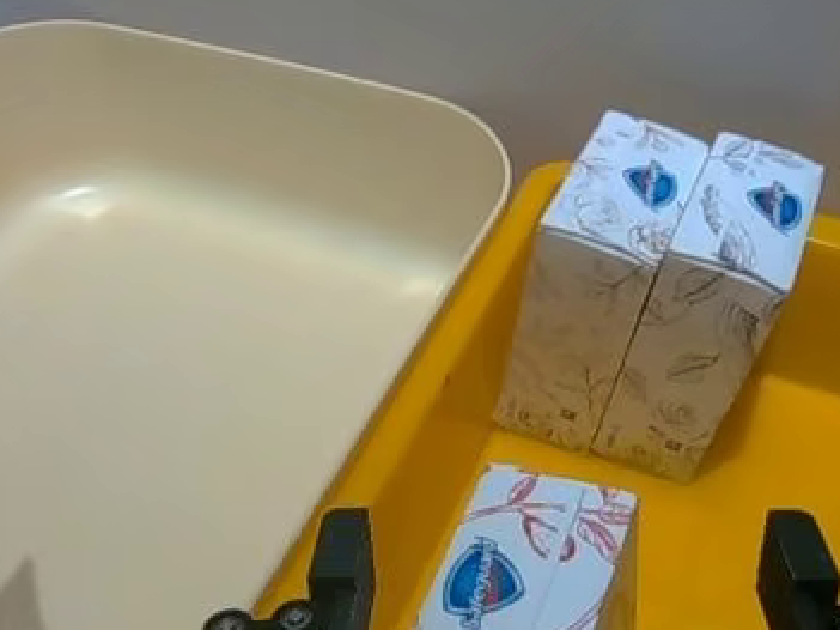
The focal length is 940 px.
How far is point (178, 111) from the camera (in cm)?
39.3
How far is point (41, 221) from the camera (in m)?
0.41
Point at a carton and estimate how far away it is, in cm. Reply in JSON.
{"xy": [723, 286], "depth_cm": 25.4}
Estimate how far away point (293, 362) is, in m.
0.36
